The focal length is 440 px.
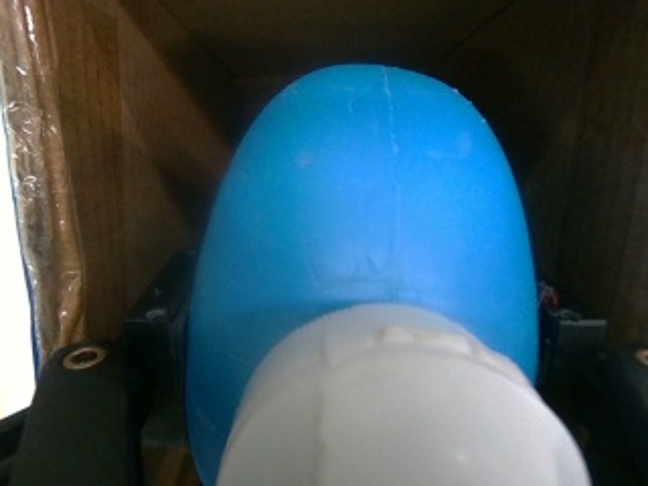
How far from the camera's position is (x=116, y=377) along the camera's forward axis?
0.208 ft

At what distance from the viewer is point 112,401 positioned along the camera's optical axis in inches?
2.33

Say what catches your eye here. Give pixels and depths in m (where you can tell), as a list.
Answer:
- white cap (395, 403)
- blue plastic bottle (365, 221): 0.073 m
- brown cardboard walls (71, 203): 0.069 m

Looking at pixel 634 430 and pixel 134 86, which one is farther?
pixel 134 86

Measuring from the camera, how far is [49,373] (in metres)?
0.06

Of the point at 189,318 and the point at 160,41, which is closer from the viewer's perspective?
the point at 189,318

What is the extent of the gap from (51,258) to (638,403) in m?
0.09

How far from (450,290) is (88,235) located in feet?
0.21

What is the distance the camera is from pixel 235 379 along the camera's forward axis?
0.07m

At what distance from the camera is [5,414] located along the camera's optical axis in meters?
0.26

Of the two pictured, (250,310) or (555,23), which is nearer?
(250,310)

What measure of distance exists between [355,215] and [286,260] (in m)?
0.01

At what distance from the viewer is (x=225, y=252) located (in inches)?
3.04

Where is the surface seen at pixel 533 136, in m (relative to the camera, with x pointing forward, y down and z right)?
(0.115, -0.027, 0.053)

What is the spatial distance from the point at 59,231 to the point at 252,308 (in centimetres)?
3.3

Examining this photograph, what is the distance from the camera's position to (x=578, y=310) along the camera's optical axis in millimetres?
82

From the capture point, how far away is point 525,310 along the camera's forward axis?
82 mm

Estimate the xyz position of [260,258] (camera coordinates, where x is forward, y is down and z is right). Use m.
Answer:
(0.074, 0.003, -0.011)
